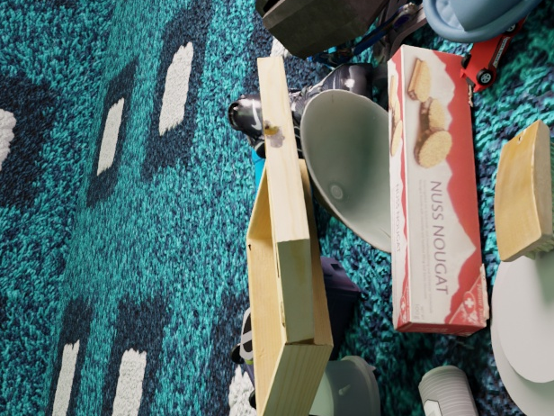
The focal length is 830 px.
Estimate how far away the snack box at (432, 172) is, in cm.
77.3
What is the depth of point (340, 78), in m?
0.909
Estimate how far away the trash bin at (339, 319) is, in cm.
94.7
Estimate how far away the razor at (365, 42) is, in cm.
90.9
